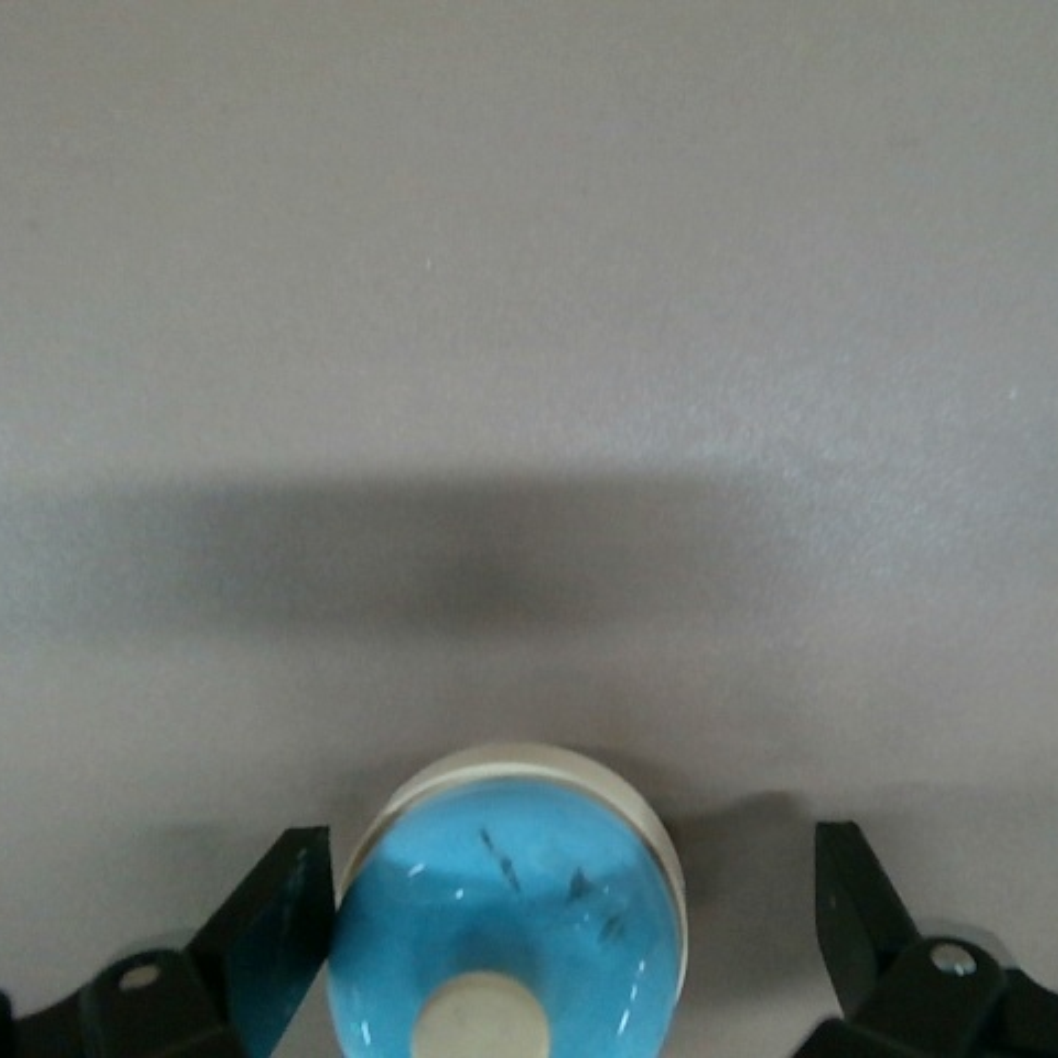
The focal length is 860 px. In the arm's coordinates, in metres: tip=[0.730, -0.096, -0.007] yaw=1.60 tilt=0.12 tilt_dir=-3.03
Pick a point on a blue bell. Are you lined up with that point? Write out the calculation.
Blue bell: pixel (510, 902)
Where the gripper would land: (572, 842)
Offset right in the image ≈ -0.007 m
Offset up in the image ≈ 0.003 m
Image right, in the arm's axes = (cos(yaw), sin(yaw)) = (cos(1.60), sin(1.60)) = (-0.029, 1.000)
Image up, in the arm's axes = (-sin(yaw), cos(yaw)) = (-1.000, -0.029)
Move = offset right * image right + offset up * image up = -0.007 * (-0.029, 1.000) + 0.003 * (-1.000, -0.029) = (-0.003, -0.007) m
New position = tip + move = (0.730, -0.096) + (-0.003, -0.007) = (0.727, -0.103) m
Distance to move = sqrt((-0.003)^2 + (-0.007)^2) = 0.008 m
Lined up (within 0.02 m)? 0.008 < 0.02, so yes
